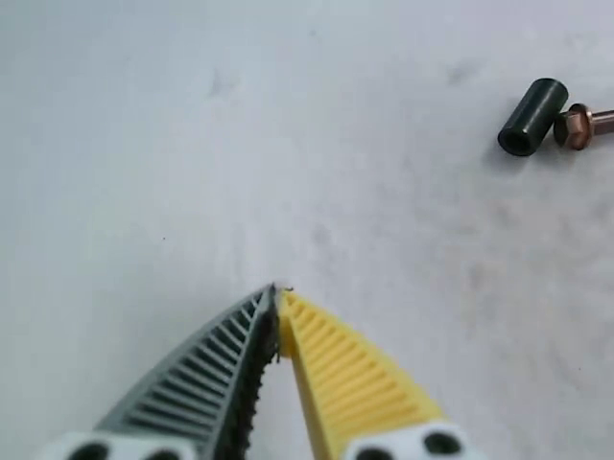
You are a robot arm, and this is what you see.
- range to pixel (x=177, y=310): 7.5 in
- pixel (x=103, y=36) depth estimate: 11.2 in
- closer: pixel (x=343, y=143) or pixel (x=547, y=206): pixel (x=547, y=206)
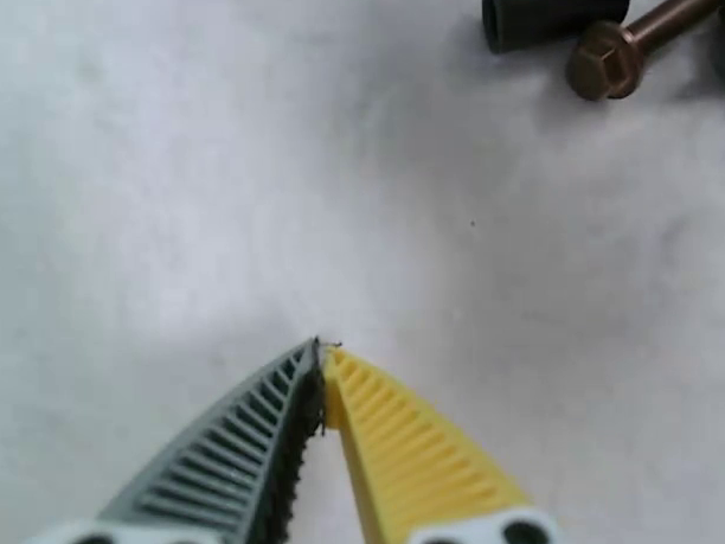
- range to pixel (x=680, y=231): 5.3 in
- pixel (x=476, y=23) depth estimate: 5.5 in
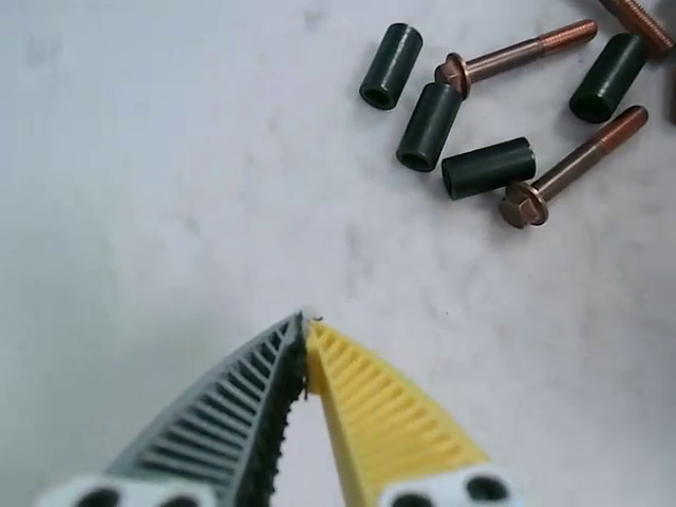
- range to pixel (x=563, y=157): 7.5 in
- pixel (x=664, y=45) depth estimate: 7.6 in
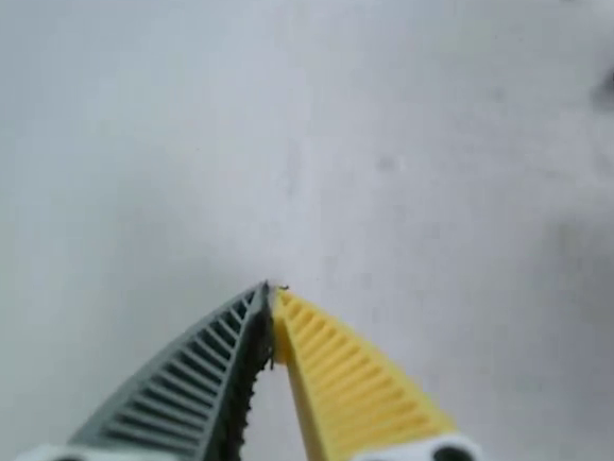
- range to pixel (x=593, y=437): 5.9 in
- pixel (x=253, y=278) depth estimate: 7.2 in
